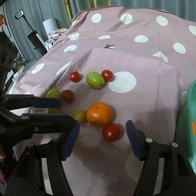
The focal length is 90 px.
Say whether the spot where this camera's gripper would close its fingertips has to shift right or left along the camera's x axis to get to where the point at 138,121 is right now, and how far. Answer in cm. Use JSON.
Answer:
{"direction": "right", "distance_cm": 5.9}

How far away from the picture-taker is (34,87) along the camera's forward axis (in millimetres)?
261

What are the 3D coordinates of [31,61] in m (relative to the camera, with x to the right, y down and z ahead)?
(-1.579, -0.850, 1.643)

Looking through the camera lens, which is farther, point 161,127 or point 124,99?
point 124,99

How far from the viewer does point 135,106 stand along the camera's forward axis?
0.539 ft

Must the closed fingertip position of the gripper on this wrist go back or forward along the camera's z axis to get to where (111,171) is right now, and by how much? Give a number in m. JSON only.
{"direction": "back", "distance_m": 0.028}

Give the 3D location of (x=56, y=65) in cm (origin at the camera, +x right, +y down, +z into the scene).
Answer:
(-16.7, -13.0, 32.4)

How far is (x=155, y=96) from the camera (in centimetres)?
15.8

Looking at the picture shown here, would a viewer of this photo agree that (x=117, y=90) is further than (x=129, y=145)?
Yes

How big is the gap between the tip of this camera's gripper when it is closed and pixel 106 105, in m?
0.031

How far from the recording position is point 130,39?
0.364 meters

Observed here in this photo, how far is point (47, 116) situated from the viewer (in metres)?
0.072

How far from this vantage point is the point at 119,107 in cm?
17.4

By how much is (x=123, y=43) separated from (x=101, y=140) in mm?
389

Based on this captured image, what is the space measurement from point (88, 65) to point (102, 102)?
13.7cm

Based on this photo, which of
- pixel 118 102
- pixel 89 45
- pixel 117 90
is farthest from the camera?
pixel 89 45

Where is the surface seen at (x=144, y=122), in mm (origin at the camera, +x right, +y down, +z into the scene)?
(76, 41, 135)

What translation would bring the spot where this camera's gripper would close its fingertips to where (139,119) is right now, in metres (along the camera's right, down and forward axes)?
(0.061, -0.001, 0.015)

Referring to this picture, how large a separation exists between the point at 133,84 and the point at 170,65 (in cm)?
12.6

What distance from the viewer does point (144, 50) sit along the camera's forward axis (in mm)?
286

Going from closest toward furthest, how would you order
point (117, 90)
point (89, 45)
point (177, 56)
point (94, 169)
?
point (94, 169) → point (117, 90) → point (177, 56) → point (89, 45)

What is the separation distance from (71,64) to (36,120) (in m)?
0.220

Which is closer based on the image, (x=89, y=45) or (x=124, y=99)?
(x=124, y=99)

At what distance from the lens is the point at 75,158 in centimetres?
12.2

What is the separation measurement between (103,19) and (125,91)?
0.503 meters

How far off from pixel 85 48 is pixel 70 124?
373 millimetres

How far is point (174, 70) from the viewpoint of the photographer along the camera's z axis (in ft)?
0.555
